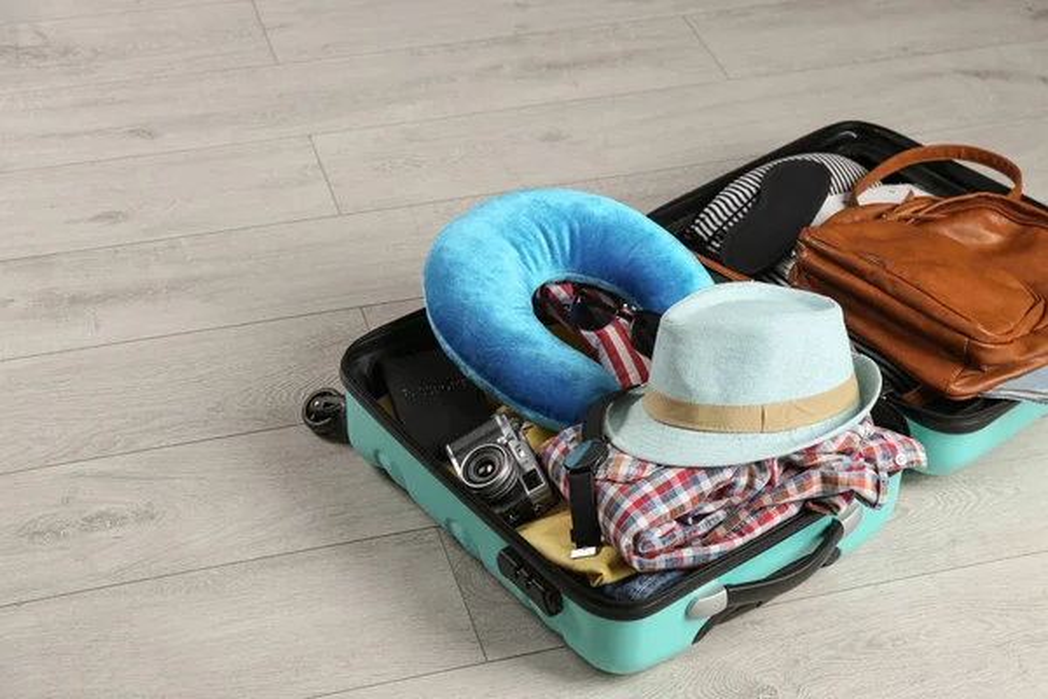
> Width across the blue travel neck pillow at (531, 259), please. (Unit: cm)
27.7 cm.
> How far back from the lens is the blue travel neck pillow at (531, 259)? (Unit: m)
2.467 m.
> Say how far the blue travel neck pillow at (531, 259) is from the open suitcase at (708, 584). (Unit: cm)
47.6 cm.
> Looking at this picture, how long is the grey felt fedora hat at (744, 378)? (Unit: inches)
10.7 in.
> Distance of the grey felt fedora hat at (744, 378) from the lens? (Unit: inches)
85.7 in.
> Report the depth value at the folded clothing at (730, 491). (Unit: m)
2.210 m.
